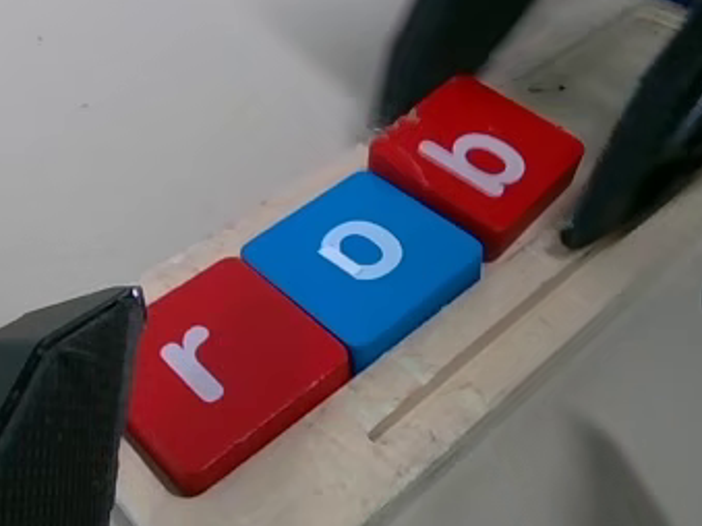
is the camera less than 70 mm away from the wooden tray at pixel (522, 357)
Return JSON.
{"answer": false}
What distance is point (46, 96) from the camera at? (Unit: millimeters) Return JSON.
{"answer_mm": 193}
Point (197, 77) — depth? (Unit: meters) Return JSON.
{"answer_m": 0.196}
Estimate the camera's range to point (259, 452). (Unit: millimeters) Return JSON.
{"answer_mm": 120}
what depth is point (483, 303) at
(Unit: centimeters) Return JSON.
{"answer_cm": 13.7}
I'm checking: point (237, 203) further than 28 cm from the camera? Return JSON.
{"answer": false}
